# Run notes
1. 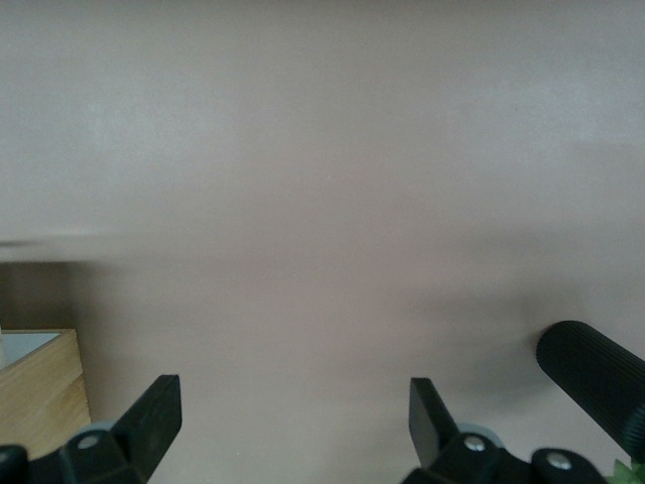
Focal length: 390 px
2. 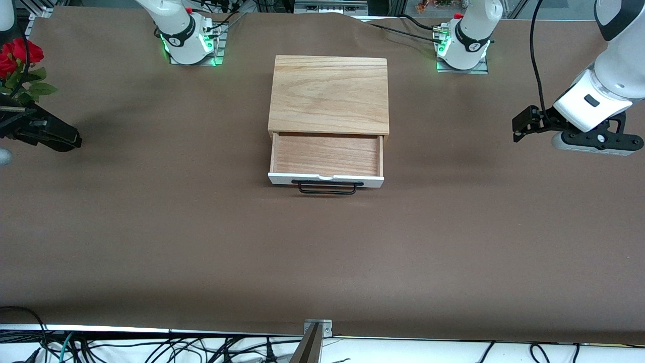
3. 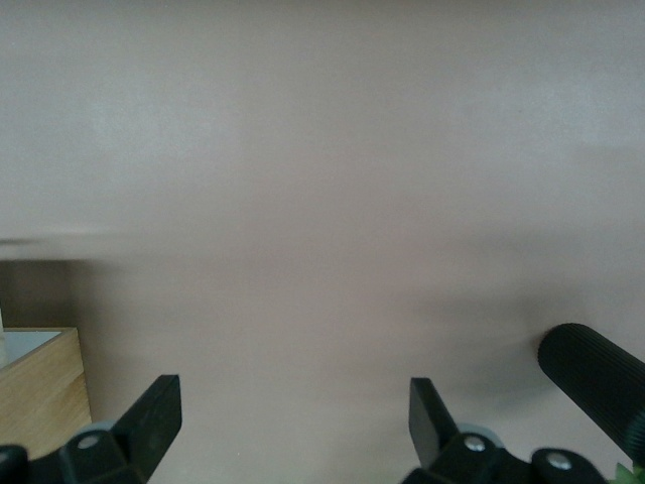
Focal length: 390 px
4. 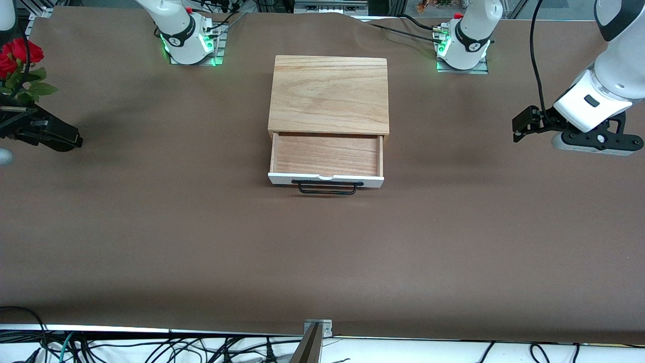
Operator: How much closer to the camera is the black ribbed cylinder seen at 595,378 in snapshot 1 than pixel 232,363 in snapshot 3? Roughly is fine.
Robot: 0.13 metres
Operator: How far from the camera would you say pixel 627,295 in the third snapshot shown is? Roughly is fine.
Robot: 0.57 metres
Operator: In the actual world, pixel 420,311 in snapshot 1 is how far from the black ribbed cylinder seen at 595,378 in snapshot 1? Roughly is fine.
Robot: 0.22 metres
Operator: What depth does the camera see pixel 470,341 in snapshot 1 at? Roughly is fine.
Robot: 0.59 metres
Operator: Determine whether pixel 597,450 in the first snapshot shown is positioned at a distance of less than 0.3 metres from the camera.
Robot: no
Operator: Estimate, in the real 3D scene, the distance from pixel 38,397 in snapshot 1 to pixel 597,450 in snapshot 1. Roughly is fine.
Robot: 0.84 metres
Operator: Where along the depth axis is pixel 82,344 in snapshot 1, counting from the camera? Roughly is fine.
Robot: 0.60 metres
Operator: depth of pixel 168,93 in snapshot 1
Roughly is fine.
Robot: 0.52 metres
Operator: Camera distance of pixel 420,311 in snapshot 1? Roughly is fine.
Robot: 0.58 metres
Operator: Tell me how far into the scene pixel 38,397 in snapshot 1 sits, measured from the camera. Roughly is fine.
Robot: 0.51 metres
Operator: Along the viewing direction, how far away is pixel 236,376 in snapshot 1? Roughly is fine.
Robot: 0.61 metres
